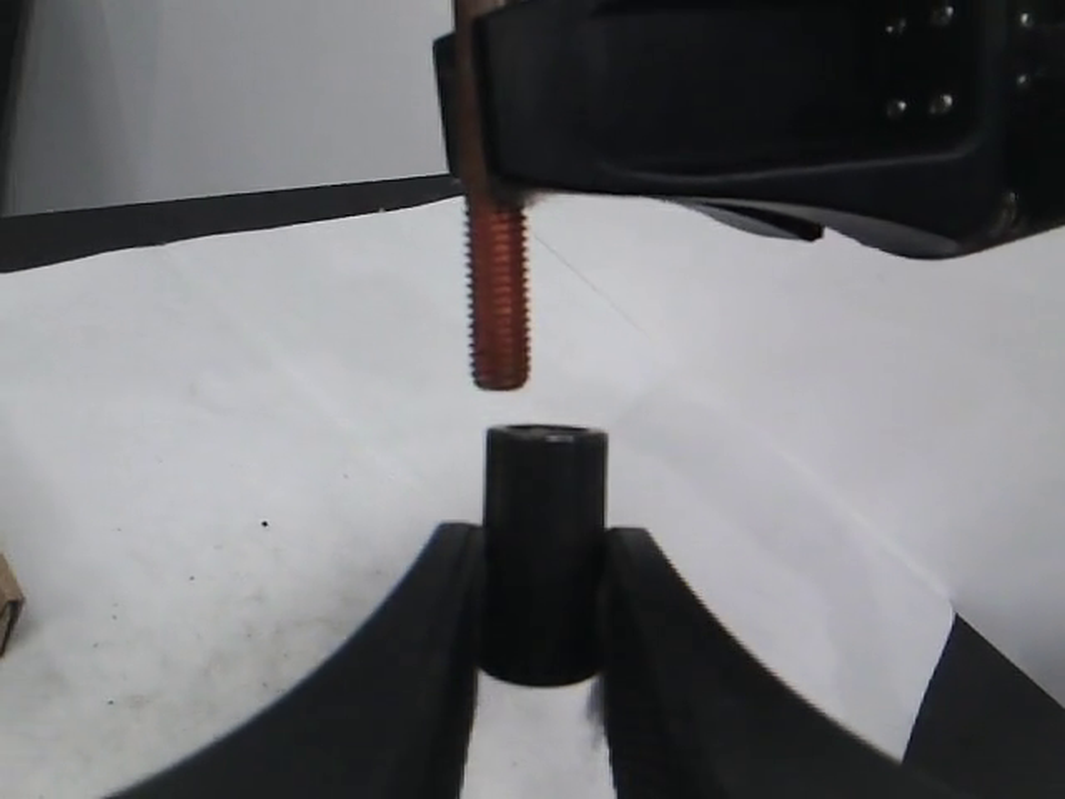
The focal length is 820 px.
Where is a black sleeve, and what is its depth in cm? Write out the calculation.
Pixel: (546, 485)
Edges: (537, 687), (548, 425)
Span in pixels = √((548 − 537)² + (687 − 425)²) = 262 px
Real span ≈ 3.4 cm
Depth = focal length × real span ÷ span in pixels = 820 × 3.4 ÷ 262 = 10.6 cm
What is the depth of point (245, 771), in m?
0.06
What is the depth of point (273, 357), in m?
0.54
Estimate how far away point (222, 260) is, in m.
0.59
